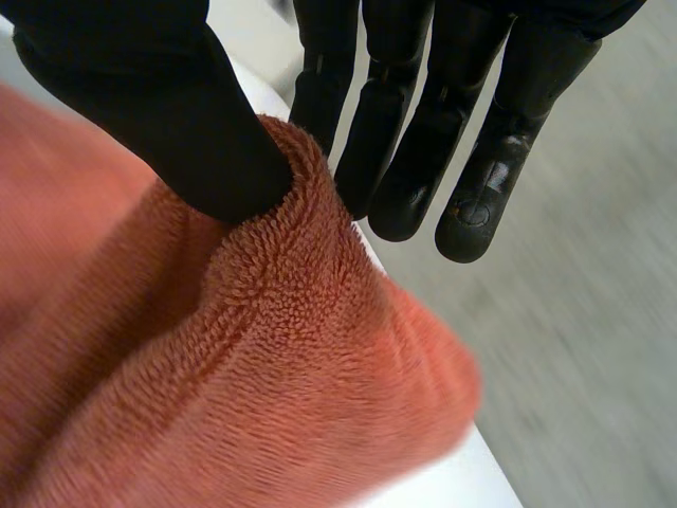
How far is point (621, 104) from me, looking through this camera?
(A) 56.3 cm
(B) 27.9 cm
(A)
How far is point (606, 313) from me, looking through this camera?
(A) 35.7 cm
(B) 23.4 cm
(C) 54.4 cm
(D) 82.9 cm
(C)
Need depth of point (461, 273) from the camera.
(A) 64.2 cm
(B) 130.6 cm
(A)
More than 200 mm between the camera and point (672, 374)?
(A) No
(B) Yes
(B)
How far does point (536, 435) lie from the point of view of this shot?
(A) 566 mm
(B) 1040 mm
(A)
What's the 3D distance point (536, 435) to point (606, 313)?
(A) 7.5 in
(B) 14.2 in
(A)
